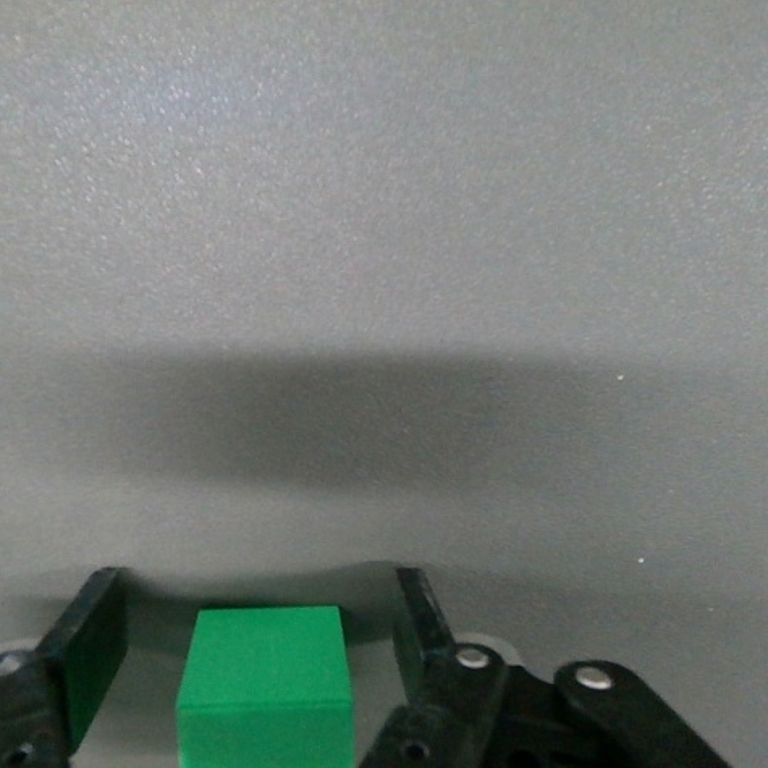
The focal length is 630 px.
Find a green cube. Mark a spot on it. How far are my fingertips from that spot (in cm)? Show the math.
Where the fingertips would meet: pixel (259, 623), depth ≈ 16.4 cm
Green cube: pixel (264, 681), depth ≈ 12.6 cm
Forward = object depth − fingertip depth = 12.6 − 16.4 = -3.8 cm
Right of the fingertips ≈ 0.3 cm
Down from the fingertips ≈ -0.3 cm
Distance = √(forward² + right² + down²) = √((-3.8)² + 0.3² + (-0.3)²) = 3.8 cm
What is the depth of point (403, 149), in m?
0.130
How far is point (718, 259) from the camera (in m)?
0.136
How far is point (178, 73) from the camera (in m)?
0.126
